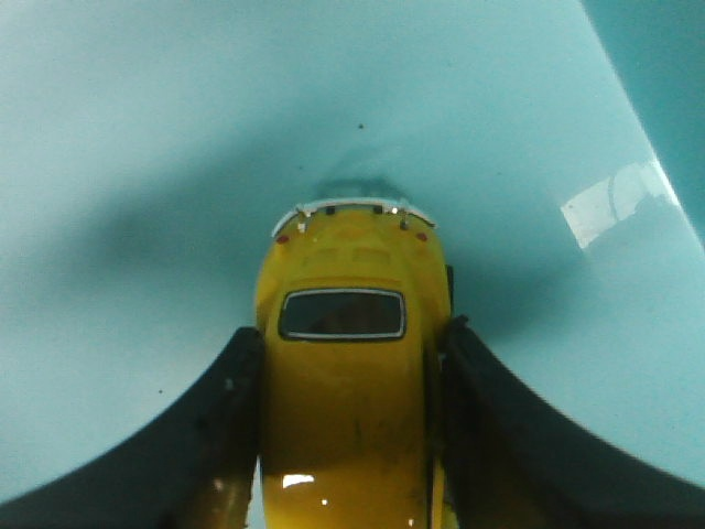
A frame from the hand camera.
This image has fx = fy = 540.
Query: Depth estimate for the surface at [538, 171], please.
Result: 14.0cm.
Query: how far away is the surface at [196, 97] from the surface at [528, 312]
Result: 10.1cm.
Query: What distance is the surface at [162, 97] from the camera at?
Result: 13.3cm.
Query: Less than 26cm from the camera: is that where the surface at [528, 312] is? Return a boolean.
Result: True
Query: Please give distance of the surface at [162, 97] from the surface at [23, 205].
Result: 4.3cm.
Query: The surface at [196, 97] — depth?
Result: 13.4cm.
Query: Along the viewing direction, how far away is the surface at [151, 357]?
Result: 14.1cm.
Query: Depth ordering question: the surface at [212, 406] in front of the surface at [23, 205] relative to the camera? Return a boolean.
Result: True
